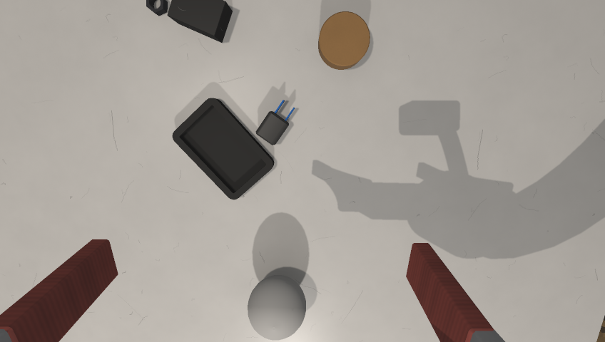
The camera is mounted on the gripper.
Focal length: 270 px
Judging by eye, the ball near (277, 307) is 26 centimeters from the camera.
Relative to the camera, the cylinder near (343, 40) sits at a depth of 25 centimeters.
The distance from the camera to the charger near (273, 126) comes out to 27 centimeters.
